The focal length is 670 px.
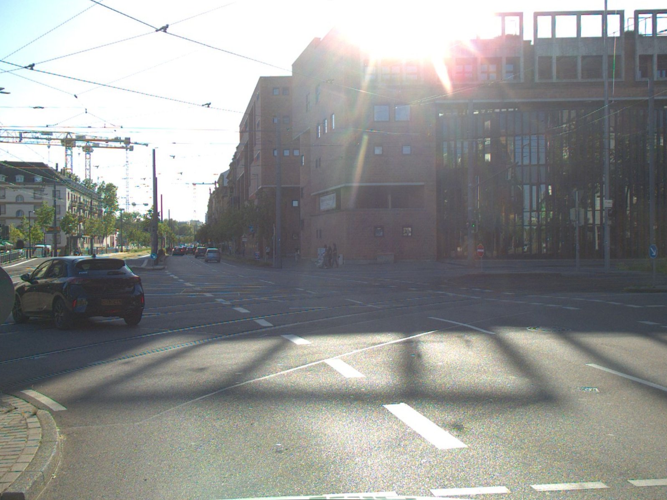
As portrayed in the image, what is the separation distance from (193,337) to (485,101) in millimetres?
49193

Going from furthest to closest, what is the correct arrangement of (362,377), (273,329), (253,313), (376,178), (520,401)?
1. (376,178)
2. (253,313)
3. (273,329)
4. (362,377)
5. (520,401)

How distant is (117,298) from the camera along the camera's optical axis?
13302mm

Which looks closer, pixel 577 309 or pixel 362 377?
pixel 362 377

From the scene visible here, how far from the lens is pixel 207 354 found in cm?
1008

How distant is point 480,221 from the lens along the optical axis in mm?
58417

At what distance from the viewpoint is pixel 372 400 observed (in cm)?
689

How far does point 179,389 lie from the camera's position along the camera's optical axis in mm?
7380

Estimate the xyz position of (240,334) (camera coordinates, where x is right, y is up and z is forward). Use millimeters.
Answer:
(-1793, -1541, 12917)

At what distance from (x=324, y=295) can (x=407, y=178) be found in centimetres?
3676

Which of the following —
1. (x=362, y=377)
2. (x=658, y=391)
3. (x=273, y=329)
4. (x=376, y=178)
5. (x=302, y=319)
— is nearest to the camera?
(x=658, y=391)

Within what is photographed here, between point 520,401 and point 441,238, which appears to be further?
point 441,238

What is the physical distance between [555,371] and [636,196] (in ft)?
167

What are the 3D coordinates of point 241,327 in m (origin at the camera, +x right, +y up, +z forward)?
(-1.89, -1.51, 13.75)

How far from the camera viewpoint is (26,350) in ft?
35.2

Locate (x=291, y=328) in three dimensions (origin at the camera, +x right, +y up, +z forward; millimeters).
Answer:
(-834, -1484, 13257)

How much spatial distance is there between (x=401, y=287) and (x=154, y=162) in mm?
40226

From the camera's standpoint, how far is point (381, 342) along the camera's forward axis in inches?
425

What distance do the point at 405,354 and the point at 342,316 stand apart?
5.77 m

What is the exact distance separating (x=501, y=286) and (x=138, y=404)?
62.6 ft

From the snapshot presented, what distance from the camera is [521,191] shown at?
5466 centimetres

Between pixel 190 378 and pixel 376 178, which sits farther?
pixel 376 178

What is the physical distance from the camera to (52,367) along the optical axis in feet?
31.0
